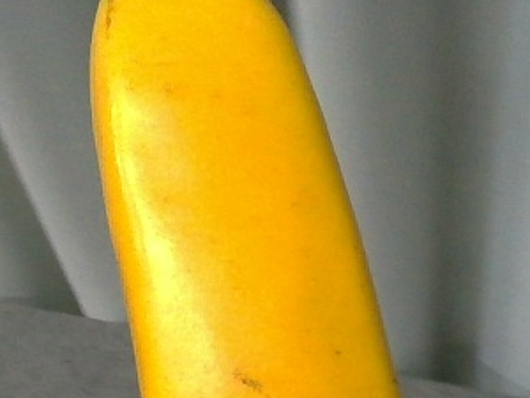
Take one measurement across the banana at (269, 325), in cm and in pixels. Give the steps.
Actual span ≈ 2.9 cm
Edges: (133, 341), (379, 314)
Span in the image = √((379 − 133)² + (341 − 314)²) = 247 px
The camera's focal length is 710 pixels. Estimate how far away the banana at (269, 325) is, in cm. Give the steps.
Depth = focal length × actual span / span in the image = 710 × 2.9 / 247 = 8.3 cm
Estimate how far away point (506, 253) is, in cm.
36.3
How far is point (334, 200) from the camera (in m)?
0.086
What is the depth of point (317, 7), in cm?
28.5
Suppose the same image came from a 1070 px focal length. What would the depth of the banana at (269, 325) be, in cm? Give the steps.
Depth = focal length × actual span / span in the image = 1070 × 2.9 / 247 = 12.6 cm
